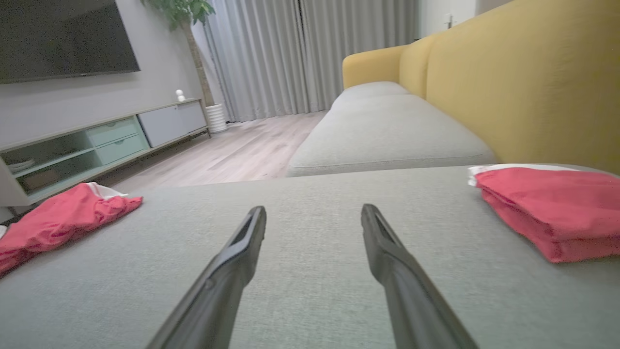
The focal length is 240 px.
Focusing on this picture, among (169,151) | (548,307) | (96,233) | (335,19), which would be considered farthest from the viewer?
(335,19)

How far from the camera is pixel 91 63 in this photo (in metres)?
1.967

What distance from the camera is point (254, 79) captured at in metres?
3.698

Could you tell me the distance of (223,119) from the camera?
11.050 ft

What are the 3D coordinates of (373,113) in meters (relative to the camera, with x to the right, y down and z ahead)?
(0.257, -0.327, 0.971)

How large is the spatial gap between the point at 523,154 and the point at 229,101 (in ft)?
13.425

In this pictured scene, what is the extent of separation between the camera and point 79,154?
1692 millimetres

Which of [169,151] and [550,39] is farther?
[169,151]

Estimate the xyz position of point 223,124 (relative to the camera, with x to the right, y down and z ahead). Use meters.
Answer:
(-1.233, -0.982, 3.371)

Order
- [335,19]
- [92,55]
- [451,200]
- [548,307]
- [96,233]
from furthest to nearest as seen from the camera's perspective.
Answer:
[335,19], [92,55], [96,233], [451,200], [548,307]

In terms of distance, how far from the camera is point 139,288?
0.862ft

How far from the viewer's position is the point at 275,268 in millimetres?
253

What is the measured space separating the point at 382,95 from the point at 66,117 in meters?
2.493

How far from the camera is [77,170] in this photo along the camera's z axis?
6.030ft

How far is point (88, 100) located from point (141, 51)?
2.860 feet

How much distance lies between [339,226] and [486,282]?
15.4 centimetres

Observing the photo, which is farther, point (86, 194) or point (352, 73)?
point (352, 73)

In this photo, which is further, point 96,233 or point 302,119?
point 302,119

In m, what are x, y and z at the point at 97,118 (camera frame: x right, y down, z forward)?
(-1.933, -0.688, 2.105)

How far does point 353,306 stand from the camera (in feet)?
0.665

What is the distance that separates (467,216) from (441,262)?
0.090m

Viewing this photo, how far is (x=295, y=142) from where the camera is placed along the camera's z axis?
2226 millimetres

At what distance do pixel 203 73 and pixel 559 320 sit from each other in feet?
12.346
